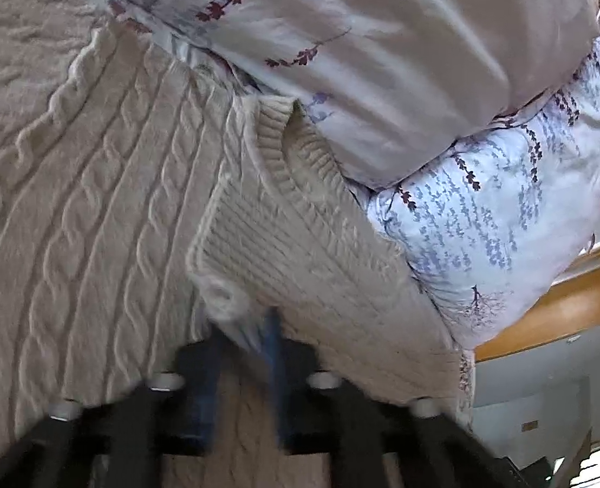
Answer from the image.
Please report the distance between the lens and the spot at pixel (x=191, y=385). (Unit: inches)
It's roughly 3.2 in from the lens.
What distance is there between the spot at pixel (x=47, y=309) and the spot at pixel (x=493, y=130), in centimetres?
Estimated: 35.2 cm.
